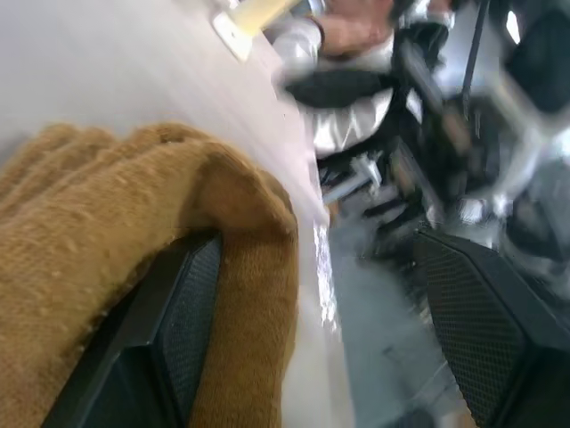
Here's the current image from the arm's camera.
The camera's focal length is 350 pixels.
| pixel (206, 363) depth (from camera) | 8 centimeters |
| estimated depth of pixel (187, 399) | 7 centimeters |
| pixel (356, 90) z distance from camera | 17 centimeters |
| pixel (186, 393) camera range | 7 centimeters |
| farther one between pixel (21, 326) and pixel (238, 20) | pixel (238, 20) |
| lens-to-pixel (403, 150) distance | 18 centimeters |
